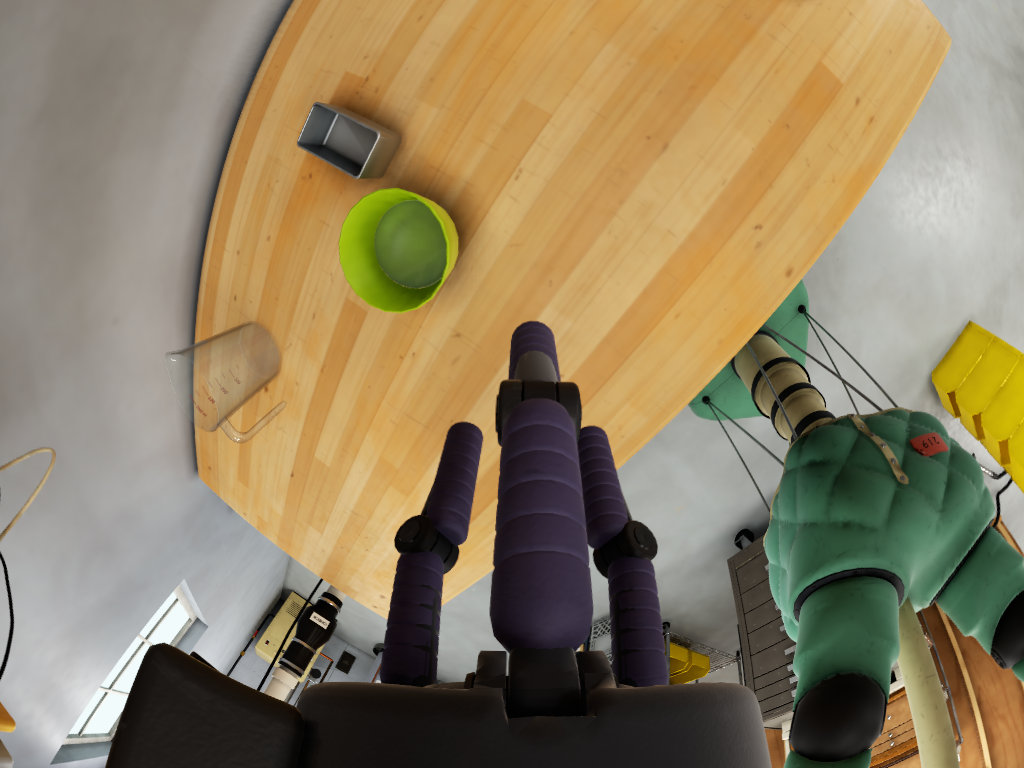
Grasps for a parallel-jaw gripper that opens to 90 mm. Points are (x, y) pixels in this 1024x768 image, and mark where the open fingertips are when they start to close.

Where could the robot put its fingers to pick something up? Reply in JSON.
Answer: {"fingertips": [[333, 170], [375, 110]]}

